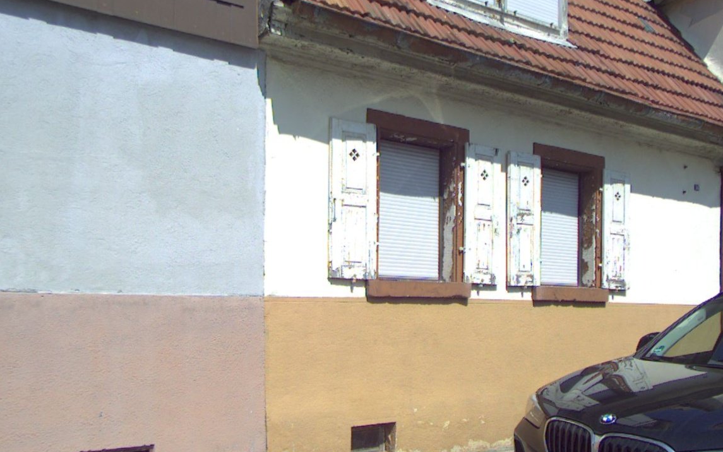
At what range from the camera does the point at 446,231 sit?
18.8 feet

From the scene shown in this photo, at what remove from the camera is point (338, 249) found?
195 inches

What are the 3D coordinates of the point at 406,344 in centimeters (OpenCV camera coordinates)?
(38, 96, 521)

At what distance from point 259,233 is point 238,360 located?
91cm

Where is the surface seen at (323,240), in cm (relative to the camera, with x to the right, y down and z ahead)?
(-30, 11, 490)

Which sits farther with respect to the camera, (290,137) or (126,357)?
(290,137)

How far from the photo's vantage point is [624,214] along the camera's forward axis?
699 centimetres

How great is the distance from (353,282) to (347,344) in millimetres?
486

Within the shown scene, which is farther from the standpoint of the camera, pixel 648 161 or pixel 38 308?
pixel 648 161

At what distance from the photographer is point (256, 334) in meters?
4.50

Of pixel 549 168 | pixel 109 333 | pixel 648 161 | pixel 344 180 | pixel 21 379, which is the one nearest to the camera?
pixel 21 379

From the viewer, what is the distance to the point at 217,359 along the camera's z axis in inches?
170

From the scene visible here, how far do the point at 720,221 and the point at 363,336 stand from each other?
5.40m

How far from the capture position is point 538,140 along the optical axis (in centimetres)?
641

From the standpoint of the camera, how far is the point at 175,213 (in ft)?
14.1

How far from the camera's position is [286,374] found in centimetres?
460

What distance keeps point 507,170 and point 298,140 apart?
87.6 inches

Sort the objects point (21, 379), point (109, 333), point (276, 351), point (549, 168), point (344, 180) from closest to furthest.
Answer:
1. point (21, 379)
2. point (109, 333)
3. point (276, 351)
4. point (344, 180)
5. point (549, 168)

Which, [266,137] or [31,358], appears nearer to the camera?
[31,358]

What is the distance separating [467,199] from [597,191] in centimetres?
190

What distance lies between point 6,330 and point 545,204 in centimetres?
516

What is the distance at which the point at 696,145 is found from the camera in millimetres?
7798

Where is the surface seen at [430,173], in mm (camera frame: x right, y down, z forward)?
(637, -461, 5847)
